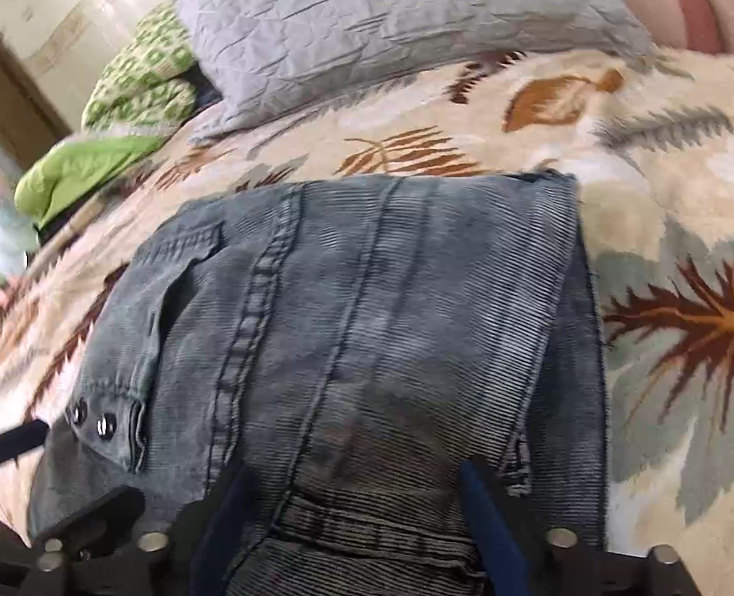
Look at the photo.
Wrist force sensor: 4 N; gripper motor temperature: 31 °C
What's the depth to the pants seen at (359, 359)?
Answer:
4.6 in
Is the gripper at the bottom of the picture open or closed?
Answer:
It is open.
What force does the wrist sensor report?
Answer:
The wrist sensor reports a force of 4 N.
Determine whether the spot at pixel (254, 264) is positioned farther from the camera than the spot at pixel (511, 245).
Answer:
Yep
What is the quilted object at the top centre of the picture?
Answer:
A grey pillow
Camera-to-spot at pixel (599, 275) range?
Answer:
5.5 in
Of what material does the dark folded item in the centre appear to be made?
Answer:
Denim fabric
